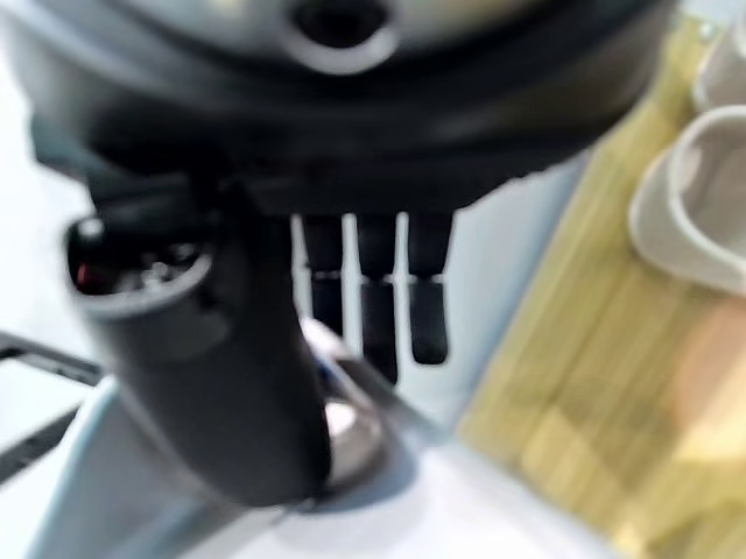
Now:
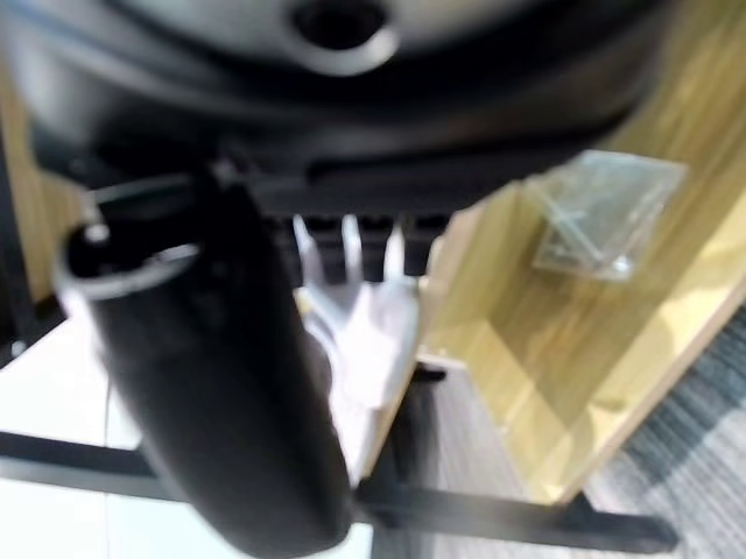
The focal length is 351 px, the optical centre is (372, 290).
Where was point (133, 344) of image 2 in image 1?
on the gripper
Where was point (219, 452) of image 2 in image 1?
on the gripper
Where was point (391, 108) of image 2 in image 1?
on the gripper
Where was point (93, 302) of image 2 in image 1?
on the gripper
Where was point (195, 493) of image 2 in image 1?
on the gripper
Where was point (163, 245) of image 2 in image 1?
on the gripper
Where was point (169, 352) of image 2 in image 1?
on the gripper
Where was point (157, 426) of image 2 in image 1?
on the gripper
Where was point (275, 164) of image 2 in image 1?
on the gripper
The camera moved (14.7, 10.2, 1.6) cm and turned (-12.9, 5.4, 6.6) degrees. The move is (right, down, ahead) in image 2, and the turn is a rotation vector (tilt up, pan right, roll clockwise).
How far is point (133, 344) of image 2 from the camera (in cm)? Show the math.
Match in image 1: it moves with the camera, so can't triangulate
Depth ≈ 6.3 cm
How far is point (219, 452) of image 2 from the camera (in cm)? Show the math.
Match in image 1: it moves with the camera, so can't triangulate
Depth ≈ 7.6 cm
